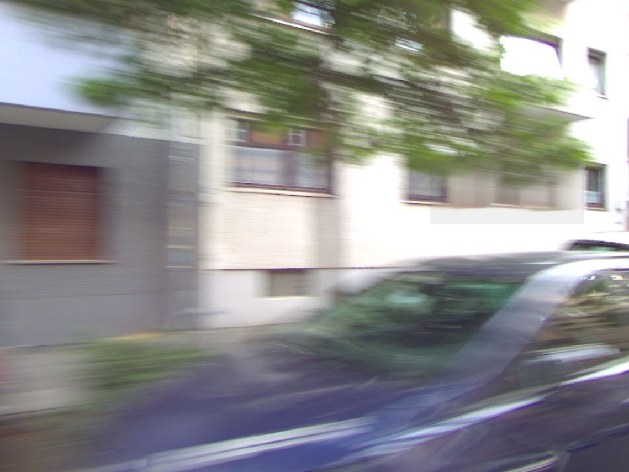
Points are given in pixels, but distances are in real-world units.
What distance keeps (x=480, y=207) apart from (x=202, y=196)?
640 centimetres

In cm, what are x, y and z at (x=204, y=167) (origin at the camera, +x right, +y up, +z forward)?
(-170, 100, 822)

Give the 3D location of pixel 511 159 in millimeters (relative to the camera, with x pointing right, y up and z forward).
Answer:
(2031, 763, 5801)

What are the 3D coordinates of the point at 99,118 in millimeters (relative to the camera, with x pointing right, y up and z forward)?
(-2668, 1391, 6545)

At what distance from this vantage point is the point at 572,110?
1269cm

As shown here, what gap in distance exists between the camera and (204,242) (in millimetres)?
8209

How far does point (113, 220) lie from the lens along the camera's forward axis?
7.50 metres

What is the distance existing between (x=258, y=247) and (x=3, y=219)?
375 centimetres

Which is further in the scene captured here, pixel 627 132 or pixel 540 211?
pixel 627 132

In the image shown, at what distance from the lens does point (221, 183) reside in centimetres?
845

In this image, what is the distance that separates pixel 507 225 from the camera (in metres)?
12.4

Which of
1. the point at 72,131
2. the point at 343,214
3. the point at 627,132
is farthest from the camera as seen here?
the point at 627,132

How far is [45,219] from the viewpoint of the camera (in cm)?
706

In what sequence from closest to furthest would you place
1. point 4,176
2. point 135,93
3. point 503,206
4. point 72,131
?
point 135,93, point 4,176, point 72,131, point 503,206

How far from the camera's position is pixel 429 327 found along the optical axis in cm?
391

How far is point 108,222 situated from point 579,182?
37.9 feet

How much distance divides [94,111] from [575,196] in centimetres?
1183

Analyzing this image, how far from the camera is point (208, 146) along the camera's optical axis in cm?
821

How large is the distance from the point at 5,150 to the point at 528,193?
35.7 ft

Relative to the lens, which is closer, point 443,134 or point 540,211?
point 443,134

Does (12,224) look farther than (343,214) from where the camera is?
No

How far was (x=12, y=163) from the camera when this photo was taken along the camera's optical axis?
6831mm

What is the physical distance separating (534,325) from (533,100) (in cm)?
404
